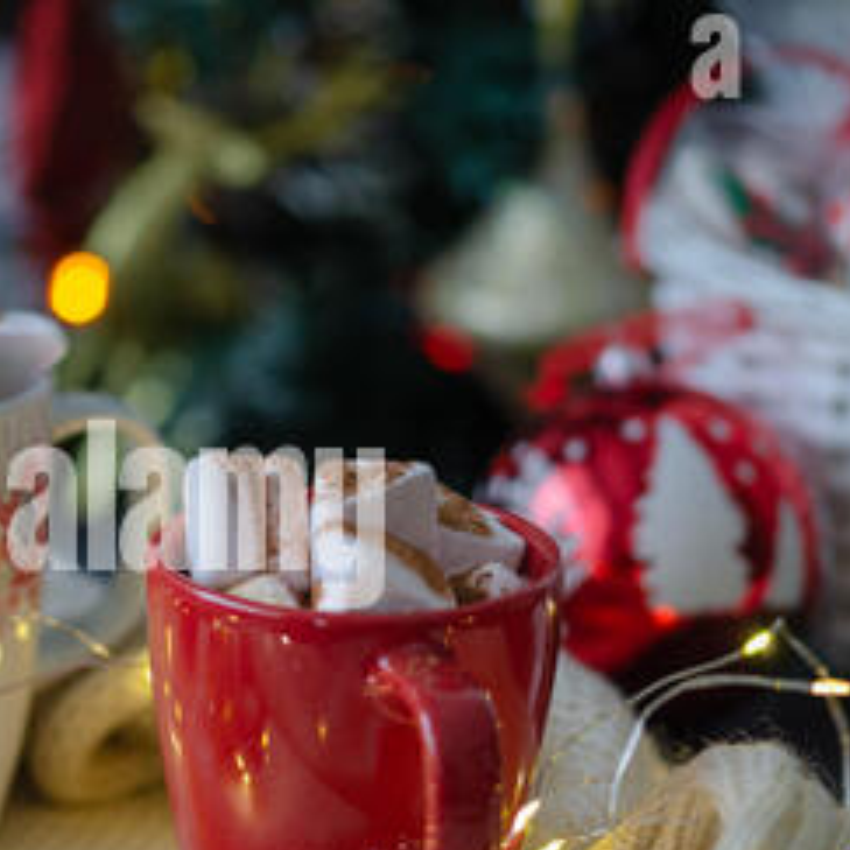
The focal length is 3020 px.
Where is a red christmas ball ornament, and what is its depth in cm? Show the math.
Location: (662, 519)
Endpoints: (547, 376), (753, 627)
Span in pixels = sqrt((753 - 547)^2 + (627 - 376)^2) = 325 px
Physical span: about 8.6 cm
Depth = focal length * physical span / span in pixels = 3020 * 8.6 / 325 = 79.9 cm
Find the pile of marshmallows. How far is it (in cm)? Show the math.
Location: (341, 536)
Endpoints: (187, 515), (522, 557)
Span in pixels = sqrt((522 - 187)^2 + (557 - 515)^2) = 338 px
Physical span: about 6.8 cm
Depth = focal length * physical span / span in pixels = 3020 * 6.8 / 338 = 60.8 cm
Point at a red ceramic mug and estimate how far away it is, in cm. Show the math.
Location: (351, 757)
Endpoints: (169, 799), (547, 704)
Span in pixels = sqrt((547 - 169)^2 + (799 - 704)^2) = 390 px
Physical span: about 7.8 cm
Depth = focal length * physical span / span in pixels = 3020 * 7.8 / 390 = 60.4 cm
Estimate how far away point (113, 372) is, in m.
1.023
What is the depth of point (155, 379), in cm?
102.2
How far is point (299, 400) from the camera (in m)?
0.951
